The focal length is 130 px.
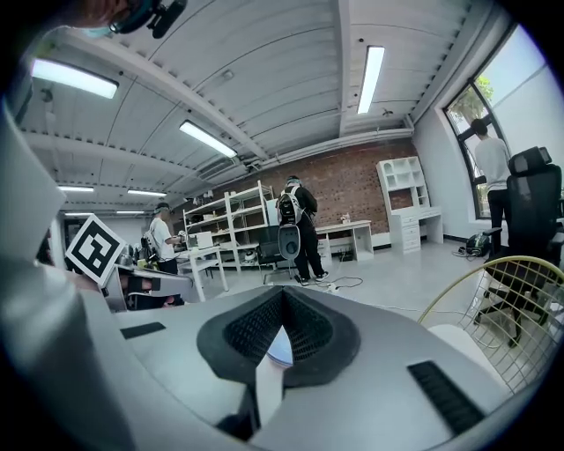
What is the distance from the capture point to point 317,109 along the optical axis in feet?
6.383

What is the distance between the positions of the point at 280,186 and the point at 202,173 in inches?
84.73

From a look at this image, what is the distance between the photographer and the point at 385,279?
1400mm

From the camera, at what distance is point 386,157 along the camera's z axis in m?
2.471

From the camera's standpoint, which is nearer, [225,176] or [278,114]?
[278,114]

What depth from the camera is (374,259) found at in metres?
2.149

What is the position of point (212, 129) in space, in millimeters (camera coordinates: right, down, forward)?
(-1287, -1653, 1983)

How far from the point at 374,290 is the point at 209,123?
11.243ft

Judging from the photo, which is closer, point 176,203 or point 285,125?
point 285,125

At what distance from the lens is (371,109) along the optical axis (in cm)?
189.2

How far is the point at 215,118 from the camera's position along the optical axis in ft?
5.264

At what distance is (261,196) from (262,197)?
0.088ft

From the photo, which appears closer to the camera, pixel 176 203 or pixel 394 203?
pixel 394 203

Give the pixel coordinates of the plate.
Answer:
(274, 347)

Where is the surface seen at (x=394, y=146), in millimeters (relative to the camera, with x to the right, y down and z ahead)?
(2612, -1760, 2384)

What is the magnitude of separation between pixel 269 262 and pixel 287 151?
282.7 centimetres

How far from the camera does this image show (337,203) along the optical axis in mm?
2901

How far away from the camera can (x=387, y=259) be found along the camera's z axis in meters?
1.960
